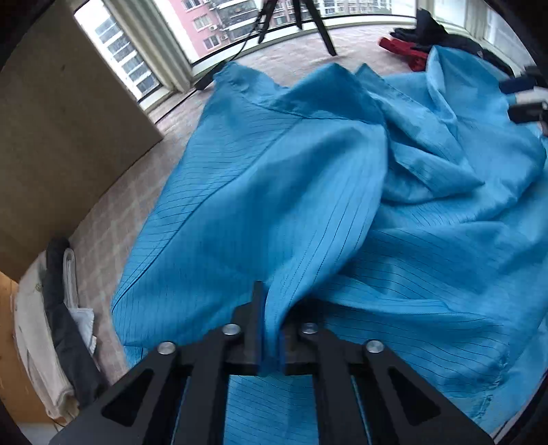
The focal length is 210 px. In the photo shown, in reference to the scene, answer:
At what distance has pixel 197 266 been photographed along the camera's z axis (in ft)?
0.397

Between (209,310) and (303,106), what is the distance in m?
0.161

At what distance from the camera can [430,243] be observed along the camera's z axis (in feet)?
0.338

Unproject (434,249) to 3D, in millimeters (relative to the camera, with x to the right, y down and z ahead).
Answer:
(103, 11, 102)

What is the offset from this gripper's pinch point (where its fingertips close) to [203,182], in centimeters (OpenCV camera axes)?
(-4.5, -6.8, 0.4)

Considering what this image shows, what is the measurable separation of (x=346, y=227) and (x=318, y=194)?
1.17 inches

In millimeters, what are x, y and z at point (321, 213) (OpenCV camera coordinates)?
(27, -10, 110)

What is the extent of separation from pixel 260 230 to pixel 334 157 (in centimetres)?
6.6

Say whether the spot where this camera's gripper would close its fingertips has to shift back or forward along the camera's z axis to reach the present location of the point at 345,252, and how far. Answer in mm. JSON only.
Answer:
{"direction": "back", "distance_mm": 38}

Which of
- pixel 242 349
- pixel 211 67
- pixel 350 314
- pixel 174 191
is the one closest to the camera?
pixel 242 349

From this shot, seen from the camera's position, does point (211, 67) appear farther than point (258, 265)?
Yes

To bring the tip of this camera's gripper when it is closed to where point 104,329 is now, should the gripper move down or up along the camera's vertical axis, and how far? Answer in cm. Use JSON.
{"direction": "down", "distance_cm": 9.4}

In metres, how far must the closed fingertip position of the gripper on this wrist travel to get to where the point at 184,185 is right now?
0.092

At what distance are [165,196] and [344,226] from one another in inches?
4.96

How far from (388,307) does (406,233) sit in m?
0.046

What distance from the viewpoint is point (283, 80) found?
26.2cm

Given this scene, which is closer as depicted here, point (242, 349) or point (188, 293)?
point (242, 349)

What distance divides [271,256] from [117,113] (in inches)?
11.78

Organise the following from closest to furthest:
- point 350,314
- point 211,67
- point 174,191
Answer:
point 350,314
point 174,191
point 211,67

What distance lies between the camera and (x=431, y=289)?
0.101 m

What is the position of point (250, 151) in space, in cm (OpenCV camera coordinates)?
(-1.4, -5.5, 13.7)

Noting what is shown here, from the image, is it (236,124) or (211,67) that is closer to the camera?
(236,124)

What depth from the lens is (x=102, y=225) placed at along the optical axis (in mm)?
258

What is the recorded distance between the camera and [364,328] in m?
0.104

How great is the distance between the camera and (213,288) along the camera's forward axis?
0.401 ft

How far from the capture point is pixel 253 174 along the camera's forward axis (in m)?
0.125

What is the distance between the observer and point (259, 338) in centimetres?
7.3
